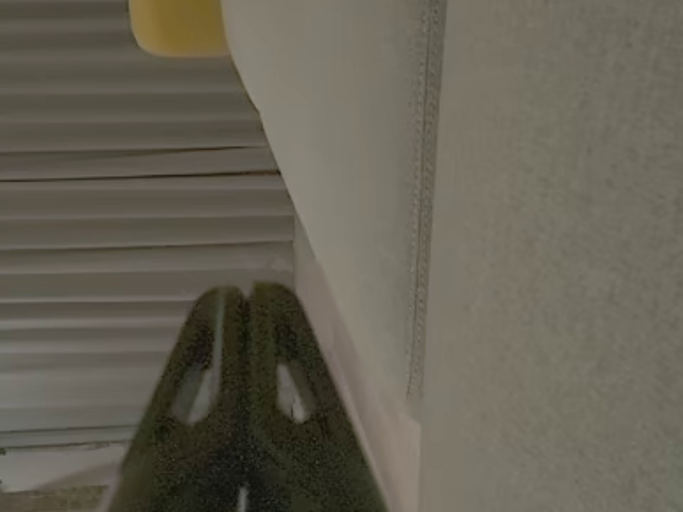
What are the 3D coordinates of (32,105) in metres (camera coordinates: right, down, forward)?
(-1.322, -0.649, 3.583)

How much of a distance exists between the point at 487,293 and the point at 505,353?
27 mm

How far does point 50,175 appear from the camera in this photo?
369.9 centimetres

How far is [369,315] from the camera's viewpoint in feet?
2.382

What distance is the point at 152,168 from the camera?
12.330 ft

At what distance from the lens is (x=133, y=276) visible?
12.879ft

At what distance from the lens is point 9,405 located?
13.342 ft

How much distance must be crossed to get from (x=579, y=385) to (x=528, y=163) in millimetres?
74

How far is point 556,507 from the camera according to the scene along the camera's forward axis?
0.269 meters

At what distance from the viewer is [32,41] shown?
3494 mm

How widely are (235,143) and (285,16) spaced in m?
2.802

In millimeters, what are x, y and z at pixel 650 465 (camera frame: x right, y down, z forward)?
(73, 50, 217)

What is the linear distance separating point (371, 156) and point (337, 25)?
0.417 ft

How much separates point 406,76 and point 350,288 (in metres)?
0.226

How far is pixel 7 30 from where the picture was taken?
11.362 ft

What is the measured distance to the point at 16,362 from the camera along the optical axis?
13.087 ft

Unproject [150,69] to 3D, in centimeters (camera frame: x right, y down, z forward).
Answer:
(-81.1, -79.4, 361.0)
